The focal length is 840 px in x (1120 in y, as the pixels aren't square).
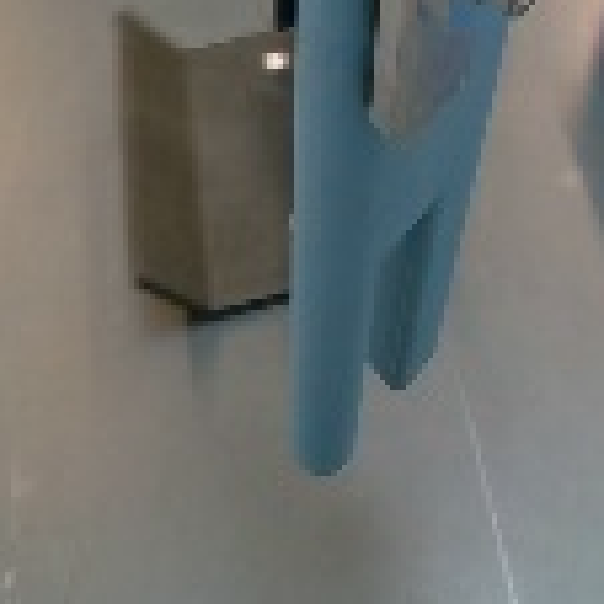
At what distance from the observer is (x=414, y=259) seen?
219mm

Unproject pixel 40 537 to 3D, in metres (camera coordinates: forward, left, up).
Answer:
(0.345, 0.106, -0.071)

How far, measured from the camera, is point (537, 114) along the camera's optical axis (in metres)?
0.412

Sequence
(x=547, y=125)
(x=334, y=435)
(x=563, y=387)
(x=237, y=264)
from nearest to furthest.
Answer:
1. (x=334, y=435)
2. (x=563, y=387)
3. (x=237, y=264)
4. (x=547, y=125)

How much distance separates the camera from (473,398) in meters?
0.357

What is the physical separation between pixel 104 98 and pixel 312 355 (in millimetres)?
260

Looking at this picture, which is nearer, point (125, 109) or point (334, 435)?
point (334, 435)

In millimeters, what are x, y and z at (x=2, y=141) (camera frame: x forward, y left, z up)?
(424, 153, 62)

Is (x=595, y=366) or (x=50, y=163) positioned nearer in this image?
(x=595, y=366)

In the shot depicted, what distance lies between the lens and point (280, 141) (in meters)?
0.405

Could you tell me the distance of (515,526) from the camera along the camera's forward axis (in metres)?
0.336

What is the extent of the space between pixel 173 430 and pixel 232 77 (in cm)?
14.2

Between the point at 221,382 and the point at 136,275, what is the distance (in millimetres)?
52

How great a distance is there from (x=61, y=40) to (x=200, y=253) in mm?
142

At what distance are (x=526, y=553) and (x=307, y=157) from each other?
215mm

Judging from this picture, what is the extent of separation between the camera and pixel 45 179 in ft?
1.357

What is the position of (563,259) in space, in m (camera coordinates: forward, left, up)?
(0.380, -0.119, 0.015)

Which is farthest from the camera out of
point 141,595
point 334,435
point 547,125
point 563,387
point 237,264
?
point 547,125

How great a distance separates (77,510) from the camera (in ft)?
1.143

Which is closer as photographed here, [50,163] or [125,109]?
[125,109]

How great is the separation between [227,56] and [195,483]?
0.557ft

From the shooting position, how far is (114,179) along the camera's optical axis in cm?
41.1

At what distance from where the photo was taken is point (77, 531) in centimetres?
34.5
